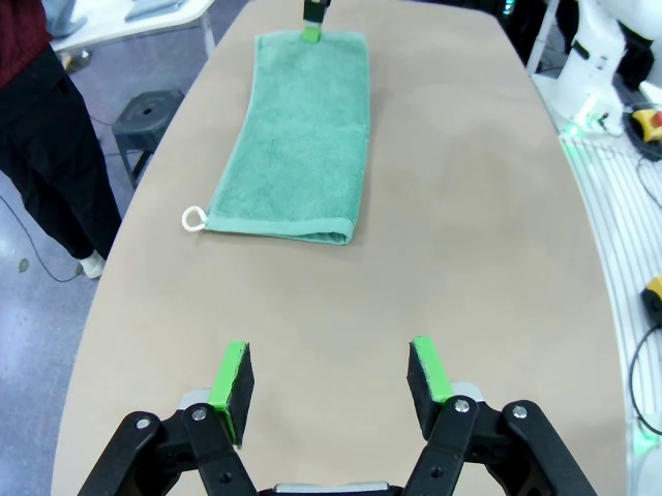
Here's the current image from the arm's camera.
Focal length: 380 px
Query: The surface at <332, 41> to the towel at <301, 135>, how far? I need it in mm. Number only.
Result: 165
Query: How far apart, point to point, are the surface at <262, 203> and the surface at <583, 24>? I need it in mm. Number only.
Result: 743
Query: Camera distance of the towel at <301, 135>? I need it in mm. Number only.
Result: 482
